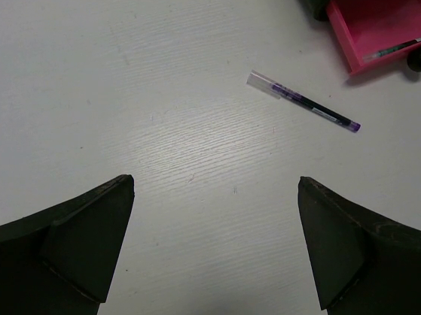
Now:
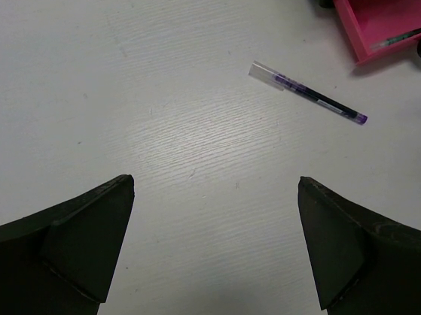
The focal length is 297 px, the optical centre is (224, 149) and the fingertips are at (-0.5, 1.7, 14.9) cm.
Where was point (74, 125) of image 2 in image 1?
[76, 130]
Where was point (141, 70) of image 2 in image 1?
[143, 78]
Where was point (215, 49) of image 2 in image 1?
[215, 58]
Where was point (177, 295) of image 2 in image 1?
[175, 297]
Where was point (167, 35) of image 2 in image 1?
[168, 45]
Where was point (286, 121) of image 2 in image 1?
[282, 128]
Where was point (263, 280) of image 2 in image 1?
[260, 282]
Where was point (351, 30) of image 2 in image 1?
[344, 42]
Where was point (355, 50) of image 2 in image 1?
[349, 61]
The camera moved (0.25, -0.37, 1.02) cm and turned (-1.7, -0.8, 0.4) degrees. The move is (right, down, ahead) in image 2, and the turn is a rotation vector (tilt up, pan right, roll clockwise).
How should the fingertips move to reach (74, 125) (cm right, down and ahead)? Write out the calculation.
Match in image 1: (76, 130)
Lens distortion: small
With the camera's turn undone = (76, 130) rotated by (1.7, 0.8, -0.4) degrees = (81, 122)
Disparity in x = 81 - 74 = 7 px, too small to triangulate
Depth by eye ≈ 31.5 cm
Right of the camera ≈ -16.1 cm
Down from the camera ≈ -2.6 cm
From the fingertips = (right, down, depth) - fingertips = (-16.1, -2.6, 31.5) - (-0.5, 1.7, 14.9) = (-15.6, -4.3, 16.6) cm
Between the fingers? no
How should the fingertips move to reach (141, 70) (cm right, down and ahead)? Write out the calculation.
Match in image 1: (143, 78)
Lens distortion: small
With the camera's turn undone = (143, 78) rotated by (1.7, 0.8, -0.4) degrees = (146, 69)
Disparity in x = 146 - 141 = 5 px, too small to triangulate
Depth by eye ≈ 33.0 cm
Right of the camera = (x - centre x) × depth / focal length = (141 - 224) × 33.0 / 297 = -9.2 cm
Down from the camera = (y - centre y) × depth / focal length = (70 - 149) × 33.0 / 297 = -8.8 cm
From the fingertips = (right, down, depth) - fingertips = (-9.2, -8.8, 33.0) - (-0.5, 1.7, 14.9) = (-8.7, -10.5, 18.1) cm
Between the fingers? no
